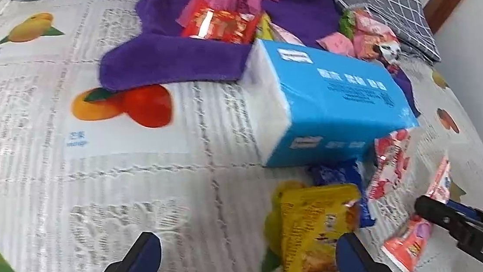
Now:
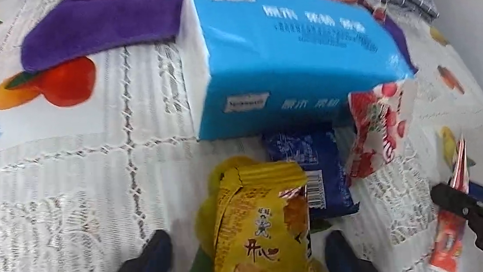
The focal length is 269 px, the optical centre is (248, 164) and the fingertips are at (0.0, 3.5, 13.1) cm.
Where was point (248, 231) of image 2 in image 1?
[319, 229]
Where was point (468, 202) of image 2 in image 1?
[448, 211]
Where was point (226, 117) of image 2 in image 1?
[288, 152]
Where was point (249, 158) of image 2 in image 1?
[300, 182]
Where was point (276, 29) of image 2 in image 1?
[329, 89]
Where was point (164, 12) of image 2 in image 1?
[234, 59]
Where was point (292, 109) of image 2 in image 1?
[333, 148]
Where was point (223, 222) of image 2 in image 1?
[294, 225]
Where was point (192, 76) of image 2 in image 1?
[265, 118]
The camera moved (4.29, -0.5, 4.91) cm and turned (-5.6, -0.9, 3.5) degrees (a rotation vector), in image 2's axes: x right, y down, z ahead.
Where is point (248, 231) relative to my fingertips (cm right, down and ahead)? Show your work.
In image 1: (319, 229)
Lens distortion: small
Without the rotation = (319, 229) rotated by (5.6, 0.9, -3.5) degrees = (325, 197)
Disparity in x = 325 - 248 = 77 px
Pixels from centre = 325 - 248 = 77 px
Depth = (focal length * move right - pixels from centre * move ahead) / disparity = (269 * 4.29 - 77 * 4.91) / 77 = (1154.01 - 378.07) / 77 = 775.94 / 77 = 10.1 cm
Right of the camera = (x - centre x) * depth / focal length = (248 - 248) * 10.1 / 269 = 0.0 cm
Down from the camera = (y - centre y) * depth / focal length = (231 - 164) * 10.1 / 269 = 2.5 cm
From the fingertips = (right, down, depth) - fingertips = (0.0, 2.5, 10.1) - (0.0, 3.5, 13.1) = (0.0, -1.0, -3.0) cm
Would the fingertips close on that exact spot? maybe
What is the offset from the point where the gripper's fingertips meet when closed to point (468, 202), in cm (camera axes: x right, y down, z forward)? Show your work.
In image 1: (448, 211)
Lens distortion: too large to triangulate
Estimated depth ~ 14.5 cm
Right of the camera ~ 16.1 cm
Down from the camera ~ 2.8 cm
From the fingertips = (right, down, depth) - fingertips = (16.1, 2.8, 14.5) - (0.0, 3.5, 13.1) = (16.1, -0.7, 1.4) cm
Would the fingertips close on that exact spot? no
